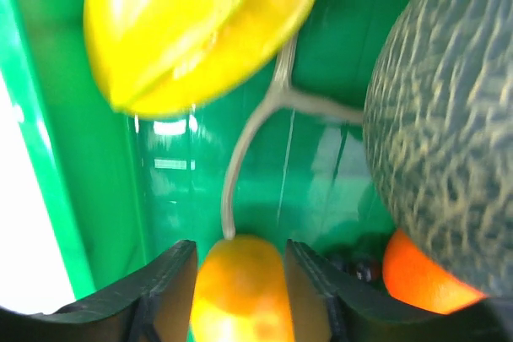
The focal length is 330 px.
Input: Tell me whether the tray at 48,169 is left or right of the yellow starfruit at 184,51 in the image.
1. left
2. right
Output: 1
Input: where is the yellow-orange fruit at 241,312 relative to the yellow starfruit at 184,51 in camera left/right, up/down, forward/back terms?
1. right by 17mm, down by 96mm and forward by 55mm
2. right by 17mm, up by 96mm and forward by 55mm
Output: 1
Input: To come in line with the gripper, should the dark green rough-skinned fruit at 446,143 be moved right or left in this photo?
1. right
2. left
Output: 2
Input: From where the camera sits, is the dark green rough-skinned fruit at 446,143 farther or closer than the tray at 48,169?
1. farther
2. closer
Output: 2
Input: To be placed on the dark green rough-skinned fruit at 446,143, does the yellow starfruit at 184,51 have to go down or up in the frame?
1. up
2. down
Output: 2
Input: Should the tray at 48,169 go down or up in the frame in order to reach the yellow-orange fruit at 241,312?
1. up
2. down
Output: 2
